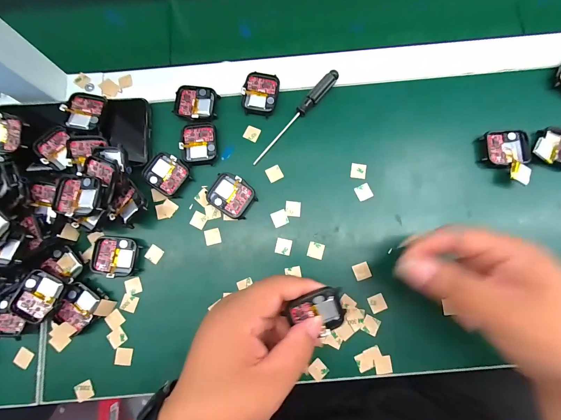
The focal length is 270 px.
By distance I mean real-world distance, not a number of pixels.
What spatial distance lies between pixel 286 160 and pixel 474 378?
389 millimetres

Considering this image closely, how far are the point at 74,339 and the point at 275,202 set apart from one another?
23.7cm

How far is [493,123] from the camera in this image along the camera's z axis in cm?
29.1

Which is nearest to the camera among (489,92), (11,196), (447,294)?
(447,294)

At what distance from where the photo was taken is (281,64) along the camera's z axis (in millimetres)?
330

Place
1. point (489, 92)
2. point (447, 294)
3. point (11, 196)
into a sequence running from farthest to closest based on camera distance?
point (489, 92) > point (11, 196) > point (447, 294)

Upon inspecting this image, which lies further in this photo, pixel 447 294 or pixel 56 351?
pixel 56 351

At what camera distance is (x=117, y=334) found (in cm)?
26.3

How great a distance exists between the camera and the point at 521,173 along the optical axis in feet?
0.868

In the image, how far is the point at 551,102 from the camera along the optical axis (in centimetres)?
28.9

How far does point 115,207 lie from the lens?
0.264m

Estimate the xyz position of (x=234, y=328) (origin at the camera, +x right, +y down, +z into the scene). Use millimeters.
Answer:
(-30, 77, 176)

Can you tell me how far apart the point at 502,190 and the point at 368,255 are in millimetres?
156

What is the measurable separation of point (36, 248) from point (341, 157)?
1.006 ft

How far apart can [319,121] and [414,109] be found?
107 mm

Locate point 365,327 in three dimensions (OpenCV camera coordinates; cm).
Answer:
(8.1, 11.3, 25.9)

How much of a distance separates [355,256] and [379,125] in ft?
0.472

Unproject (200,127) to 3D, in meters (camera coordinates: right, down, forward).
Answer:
(-0.086, -0.088, 0.289)

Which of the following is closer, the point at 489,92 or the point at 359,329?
the point at 359,329

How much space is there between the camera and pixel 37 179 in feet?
0.858

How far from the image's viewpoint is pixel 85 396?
256mm

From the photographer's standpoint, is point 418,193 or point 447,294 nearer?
point 447,294

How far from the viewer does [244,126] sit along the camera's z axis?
0.295 m
